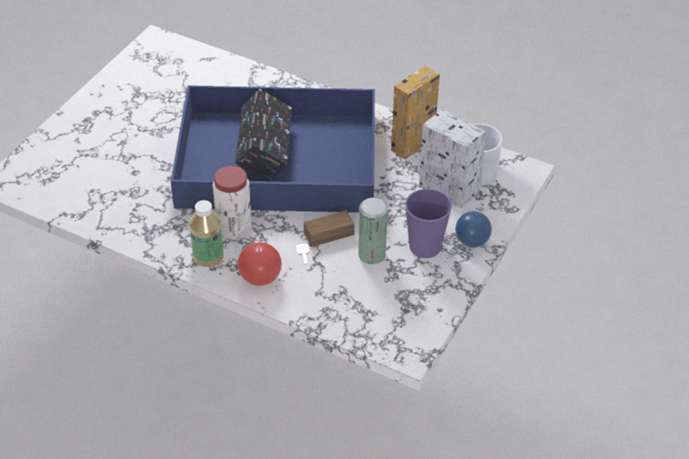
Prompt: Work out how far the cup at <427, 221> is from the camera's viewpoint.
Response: approx. 2.34 m

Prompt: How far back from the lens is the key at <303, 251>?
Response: approx. 2.44 m

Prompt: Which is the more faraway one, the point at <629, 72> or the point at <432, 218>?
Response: the point at <629, 72>

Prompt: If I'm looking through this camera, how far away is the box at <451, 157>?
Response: approx. 2.46 m

